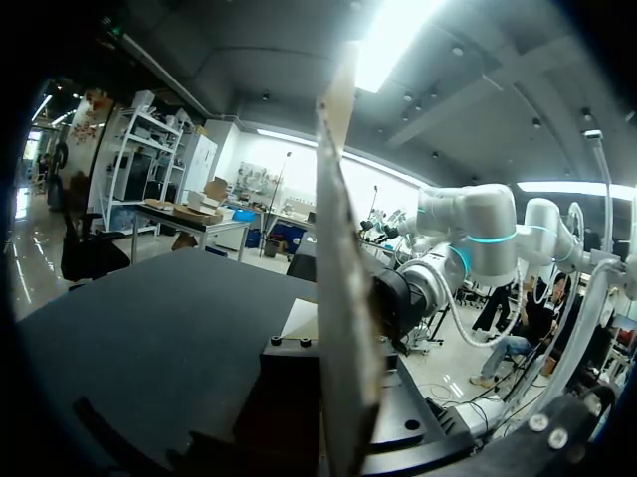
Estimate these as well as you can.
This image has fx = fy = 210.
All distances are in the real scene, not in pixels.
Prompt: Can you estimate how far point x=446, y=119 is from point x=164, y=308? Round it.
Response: They're about 411 centimeters apart.

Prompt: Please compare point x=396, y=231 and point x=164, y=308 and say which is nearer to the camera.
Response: It looks like point x=164, y=308 is nearer.

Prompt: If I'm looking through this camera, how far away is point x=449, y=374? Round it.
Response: That's 142 centimeters.

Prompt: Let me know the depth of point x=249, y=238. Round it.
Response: It's roughly 393 centimeters from the lens.

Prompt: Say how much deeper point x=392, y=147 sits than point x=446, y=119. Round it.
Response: Point x=392, y=147 is 145 centimeters farther back.

